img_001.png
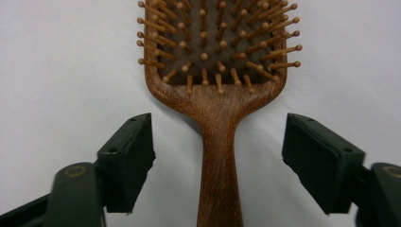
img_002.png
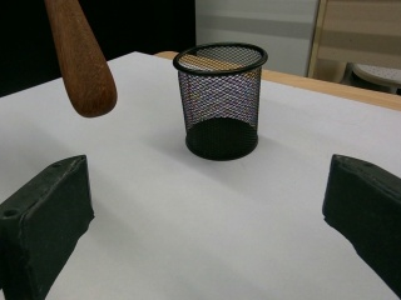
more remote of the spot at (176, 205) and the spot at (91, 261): The spot at (176, 205).
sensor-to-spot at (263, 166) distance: 27.7 cm.
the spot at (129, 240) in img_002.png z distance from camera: 21.1 cm.
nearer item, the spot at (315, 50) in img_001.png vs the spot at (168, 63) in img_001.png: The spot at (168, 63) in img_001.png.
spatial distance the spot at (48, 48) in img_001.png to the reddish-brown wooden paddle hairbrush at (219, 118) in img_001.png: 11.9 cm.
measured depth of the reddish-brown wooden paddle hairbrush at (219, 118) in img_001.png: 11.1 cm.
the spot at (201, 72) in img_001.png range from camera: 10.9 cm.
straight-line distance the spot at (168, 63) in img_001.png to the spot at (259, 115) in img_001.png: 6.6 cm.
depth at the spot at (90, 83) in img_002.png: 15.4 cm.
